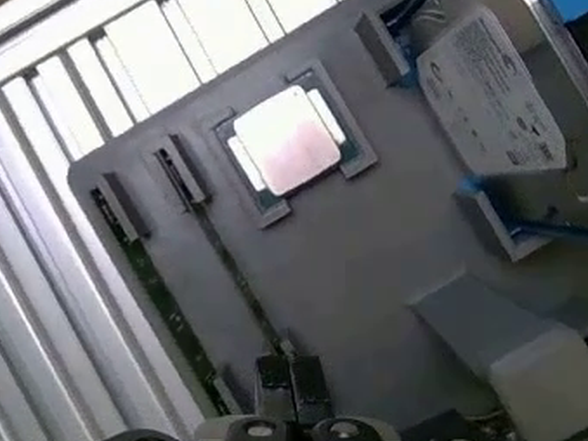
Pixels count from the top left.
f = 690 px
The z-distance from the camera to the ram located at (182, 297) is 0.336 m.
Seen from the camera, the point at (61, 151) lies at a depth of 0.338 m.
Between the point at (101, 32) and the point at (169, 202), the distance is 0.094 m.
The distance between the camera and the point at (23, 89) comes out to 0.336 m.
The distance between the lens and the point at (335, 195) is 0.335 m.
